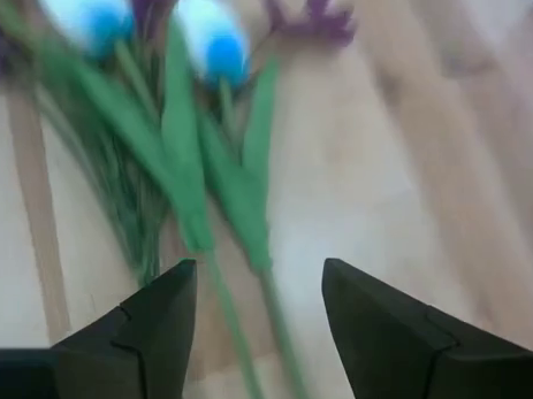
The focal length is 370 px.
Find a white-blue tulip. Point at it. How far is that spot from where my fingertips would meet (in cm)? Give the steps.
Where the fingertips would meet: pixel (261, 271), depth ≈ 10.9 cm
White-blue tulip: pixel (215, 36), depth ≈ 16.5 cm
Forward = object depth - fingertip depth = 16.5 - 10.9 = 5.6 cm
Right of the fingertips ≈ -1.5 cm
Down from the fingertips ≈ -9.5 cm
Total distance = √(forward² + right² + down²) = √(5.6² + (-1.5)² + (-9.5)²) = 11.1 cm
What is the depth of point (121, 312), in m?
0.072
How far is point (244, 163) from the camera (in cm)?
17.2
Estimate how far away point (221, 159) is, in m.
0.169
